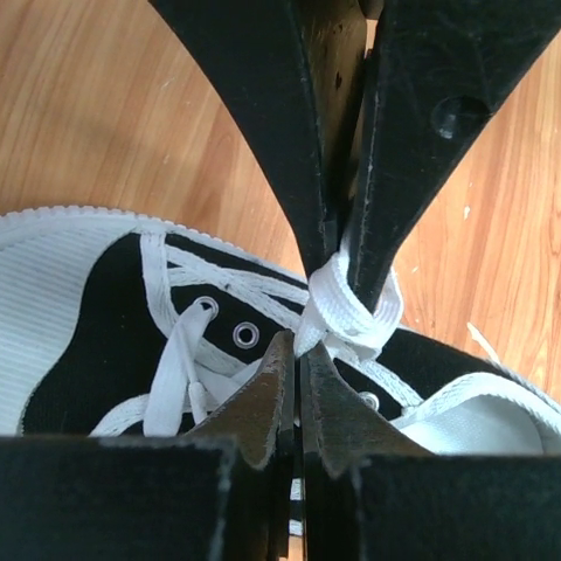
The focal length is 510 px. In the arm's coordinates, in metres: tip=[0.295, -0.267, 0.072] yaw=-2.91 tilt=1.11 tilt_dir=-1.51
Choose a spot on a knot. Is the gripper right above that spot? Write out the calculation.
Knot: at (337, 324)
Spot straight below the gripper: (247, 354)
Error right in the picture ≈ -0.003 m
Error up in the picture ≈ 0.003 m
Picture right, in the arm's axes = (cos(yaw), sin(yaw)) = (cos(-2.91), sin(-2.91)) = (-0.973, -0.230)
Picture up, in the arm's axes = (-sin(yaw), cos(yaw)) = (0.230, -0.973)
Move = error right · picture right + error up · picture up = -0.003 · (-0.973, -0.230) + 0.003 · (0.230, -0.973) = (0.004, -0.002) m
Goal = tip + move = (0.295, -0.267) + (0.004, -0.002) = (0.299, -0.269) m
Length of the move = √(0.004² + (-0.002)²) = 0.004 m
Lined up (within 0.02 m)? 0.004 < 0.02, so yes
